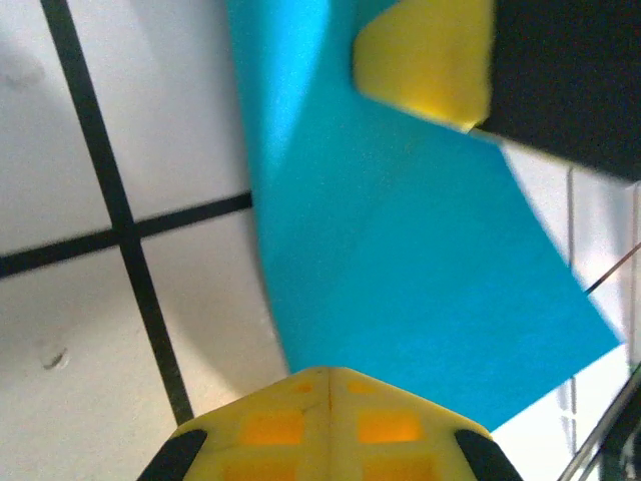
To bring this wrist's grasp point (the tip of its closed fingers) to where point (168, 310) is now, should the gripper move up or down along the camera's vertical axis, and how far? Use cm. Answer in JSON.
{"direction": "up", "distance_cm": 2.0}

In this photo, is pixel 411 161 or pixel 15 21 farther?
pixel 411 161

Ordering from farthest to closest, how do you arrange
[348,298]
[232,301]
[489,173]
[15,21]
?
[489,173] > [348,298] > [232,301] > [15,21]

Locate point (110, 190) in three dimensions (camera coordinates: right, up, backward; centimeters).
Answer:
(-3.9, 1.0, -7.4)

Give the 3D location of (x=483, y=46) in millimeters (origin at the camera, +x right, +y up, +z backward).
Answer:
(32, 38, -77)

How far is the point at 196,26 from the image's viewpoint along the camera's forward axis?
81 mm

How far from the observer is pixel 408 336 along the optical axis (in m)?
0.128

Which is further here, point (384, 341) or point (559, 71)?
point (384, 341)

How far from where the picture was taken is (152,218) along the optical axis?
0.079 metres

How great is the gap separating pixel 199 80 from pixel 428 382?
11.4 cm

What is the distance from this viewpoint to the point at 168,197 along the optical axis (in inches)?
3.19

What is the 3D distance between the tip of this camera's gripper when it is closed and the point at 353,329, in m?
0.025

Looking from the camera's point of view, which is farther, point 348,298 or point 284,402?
point 348,298

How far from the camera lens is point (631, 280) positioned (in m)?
0.270

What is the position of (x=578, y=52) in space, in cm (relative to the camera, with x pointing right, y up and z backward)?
(4.8, 3.5, -7.2)

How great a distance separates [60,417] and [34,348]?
14mm

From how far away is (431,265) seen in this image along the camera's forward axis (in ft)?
0.426

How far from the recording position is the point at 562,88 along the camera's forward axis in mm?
75

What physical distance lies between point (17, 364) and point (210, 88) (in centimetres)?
6.3

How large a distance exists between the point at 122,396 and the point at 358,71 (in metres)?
0.093

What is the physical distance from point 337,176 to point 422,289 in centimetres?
4.9

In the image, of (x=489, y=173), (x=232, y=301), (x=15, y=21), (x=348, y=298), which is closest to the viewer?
(x=15, y=21)

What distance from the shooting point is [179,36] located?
79mm

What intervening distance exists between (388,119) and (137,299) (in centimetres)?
8.1

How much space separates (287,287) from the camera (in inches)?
3.97

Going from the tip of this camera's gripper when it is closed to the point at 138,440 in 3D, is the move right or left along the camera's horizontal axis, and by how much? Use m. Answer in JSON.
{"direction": "left", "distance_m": 0.039}

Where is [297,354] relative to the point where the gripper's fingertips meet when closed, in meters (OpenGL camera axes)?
(-0.007, 0.005, -0.011)
